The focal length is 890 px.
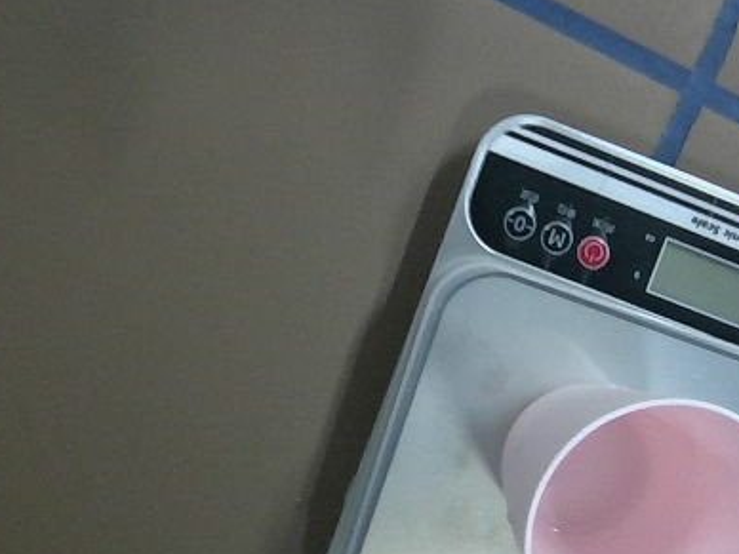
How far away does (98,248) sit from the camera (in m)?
0.386

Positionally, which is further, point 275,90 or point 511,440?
point 275,90

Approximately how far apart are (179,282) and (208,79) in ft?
0.294

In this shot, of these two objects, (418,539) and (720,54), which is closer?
(418,539)

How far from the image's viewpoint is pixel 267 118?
390 millimetres

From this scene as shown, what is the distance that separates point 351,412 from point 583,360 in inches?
4.02

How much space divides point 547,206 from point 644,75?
8.6 centimetres

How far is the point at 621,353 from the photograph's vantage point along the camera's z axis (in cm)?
36.7

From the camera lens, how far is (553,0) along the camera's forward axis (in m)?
0.394

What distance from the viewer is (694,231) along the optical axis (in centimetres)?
37.1

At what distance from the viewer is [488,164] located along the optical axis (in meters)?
0.366

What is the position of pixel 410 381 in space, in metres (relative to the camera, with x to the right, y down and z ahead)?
(0.017, 0.044, 0.372)

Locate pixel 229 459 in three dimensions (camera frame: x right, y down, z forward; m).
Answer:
(-0.061, 0.080, 0.393)

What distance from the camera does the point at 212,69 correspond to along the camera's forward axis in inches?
15.21

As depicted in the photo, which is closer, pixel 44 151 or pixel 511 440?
pixel 511 440

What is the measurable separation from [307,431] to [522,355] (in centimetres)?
10.1

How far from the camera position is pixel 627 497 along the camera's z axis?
36.1 cm

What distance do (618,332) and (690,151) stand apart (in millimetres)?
95

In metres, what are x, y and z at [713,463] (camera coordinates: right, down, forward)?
(0.133, 0.072, 0.339)

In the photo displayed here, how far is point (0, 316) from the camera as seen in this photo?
38.3 cm

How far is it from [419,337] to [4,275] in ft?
0.583
